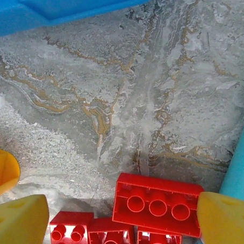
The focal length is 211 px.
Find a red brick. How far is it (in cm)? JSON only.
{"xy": [158, 203], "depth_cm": 15.0}
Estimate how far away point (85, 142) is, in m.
0.176
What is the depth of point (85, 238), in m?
0.163
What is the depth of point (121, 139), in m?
0.172
